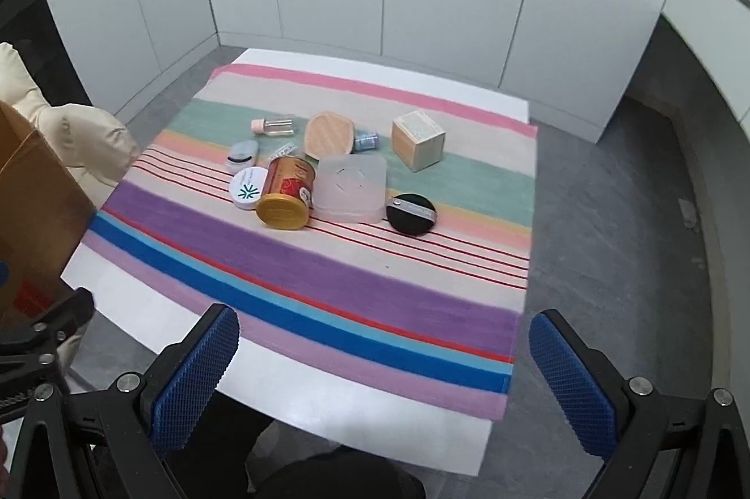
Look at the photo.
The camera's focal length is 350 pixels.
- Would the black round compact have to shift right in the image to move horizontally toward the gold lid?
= no
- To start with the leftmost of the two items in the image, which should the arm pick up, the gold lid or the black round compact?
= the gold lid
